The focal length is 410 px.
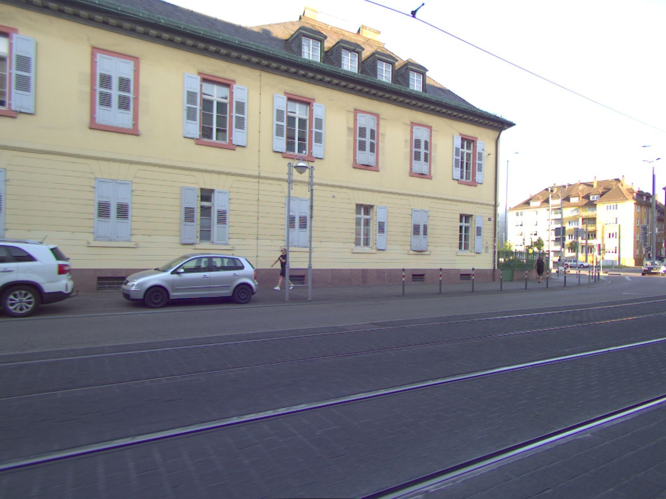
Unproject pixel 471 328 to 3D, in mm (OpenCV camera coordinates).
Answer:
(2622, 1443, 7843)

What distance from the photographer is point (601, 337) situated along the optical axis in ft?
24.2

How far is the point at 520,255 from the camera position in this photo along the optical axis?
85.2 ft

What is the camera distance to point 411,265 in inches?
822

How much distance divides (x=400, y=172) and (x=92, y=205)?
13.6m

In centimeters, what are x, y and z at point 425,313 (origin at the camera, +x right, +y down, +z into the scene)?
(225, 149, 1004)

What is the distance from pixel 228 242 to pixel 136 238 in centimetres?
330

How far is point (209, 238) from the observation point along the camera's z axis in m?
15.7

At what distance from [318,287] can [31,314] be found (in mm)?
9299

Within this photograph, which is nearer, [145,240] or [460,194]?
[145,240]

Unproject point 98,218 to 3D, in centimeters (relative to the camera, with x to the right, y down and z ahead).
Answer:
(-786, -102, 1354)

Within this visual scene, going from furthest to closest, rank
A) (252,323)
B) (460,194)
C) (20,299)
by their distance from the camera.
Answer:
(460,194), (20,299), (252,323)

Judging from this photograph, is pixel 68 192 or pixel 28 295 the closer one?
pixel 28 295

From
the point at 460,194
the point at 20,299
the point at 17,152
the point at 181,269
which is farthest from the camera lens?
the point at 460,194

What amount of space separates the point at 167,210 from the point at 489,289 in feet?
44.0

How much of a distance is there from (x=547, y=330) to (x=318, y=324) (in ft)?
14.1

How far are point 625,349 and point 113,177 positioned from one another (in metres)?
14.6

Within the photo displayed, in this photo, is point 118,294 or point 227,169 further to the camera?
point 227,169

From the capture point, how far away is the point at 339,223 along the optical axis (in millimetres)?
18632

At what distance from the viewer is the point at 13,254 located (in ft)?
30.1

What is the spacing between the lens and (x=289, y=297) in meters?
13.1

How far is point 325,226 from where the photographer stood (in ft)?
60.0

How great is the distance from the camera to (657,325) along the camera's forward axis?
28.1 ft
